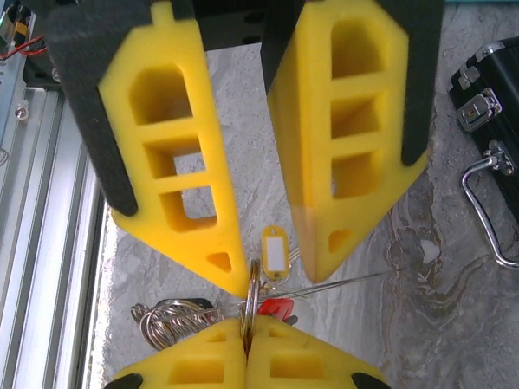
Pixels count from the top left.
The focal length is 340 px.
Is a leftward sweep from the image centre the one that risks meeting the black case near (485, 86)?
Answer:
no
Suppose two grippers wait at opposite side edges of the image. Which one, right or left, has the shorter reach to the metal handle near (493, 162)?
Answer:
right
